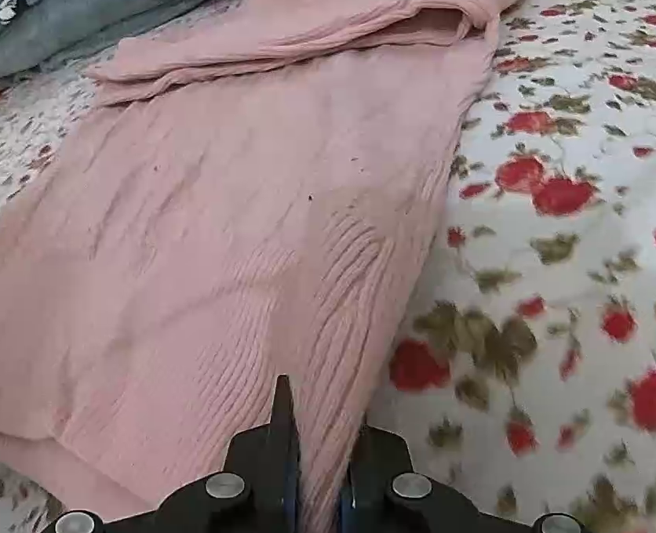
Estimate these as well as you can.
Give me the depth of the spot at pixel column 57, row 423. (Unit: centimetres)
about 17.3 centimeters
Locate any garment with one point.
column 231, row 220
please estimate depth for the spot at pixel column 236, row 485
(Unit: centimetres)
about 7.7 centimeters
